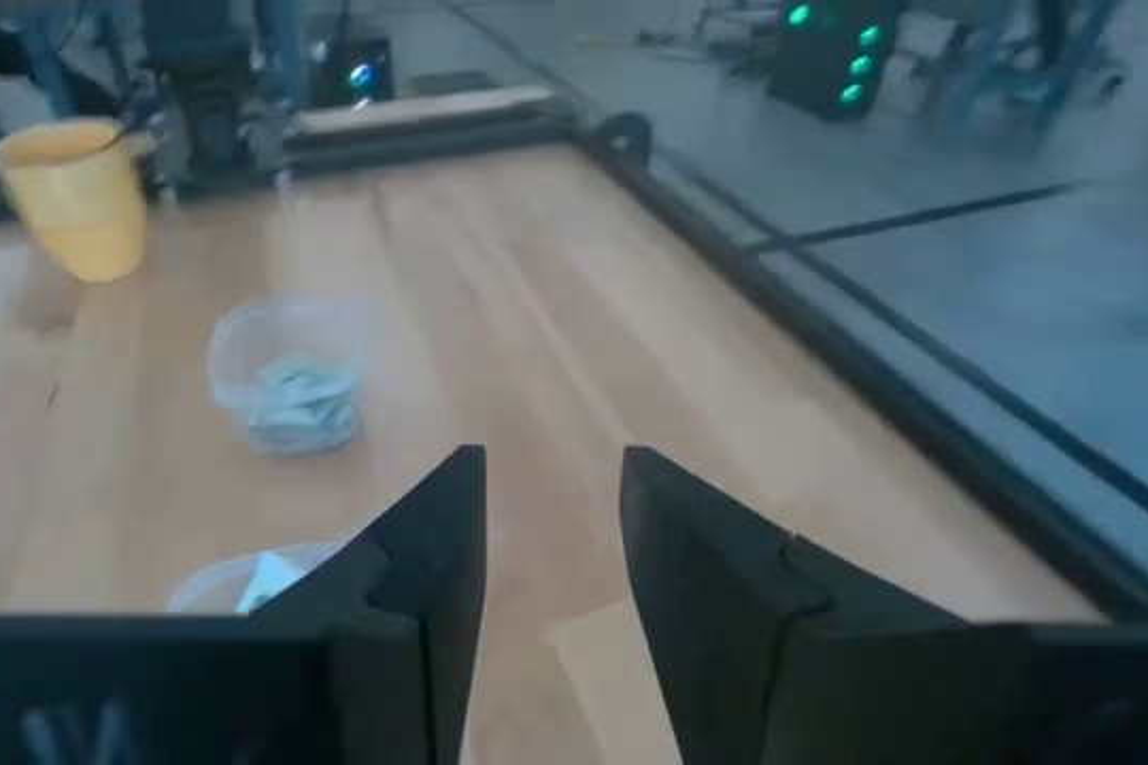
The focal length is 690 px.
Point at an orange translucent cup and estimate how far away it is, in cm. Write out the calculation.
Position in the image: (77, 196)
Edge pixels: (52, 125), (100, 281)
Span in pixels = √((100 − 52)² + (281 − 125)²) = 163 px
True span ≈ 11.9 cm
Distance from the camera = focal length × true span ÷ span in pixels = 690 × 11.9 ÷ 163 = 50.4 cm
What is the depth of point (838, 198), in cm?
268.2
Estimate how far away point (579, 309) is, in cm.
50.3
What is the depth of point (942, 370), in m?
1.884
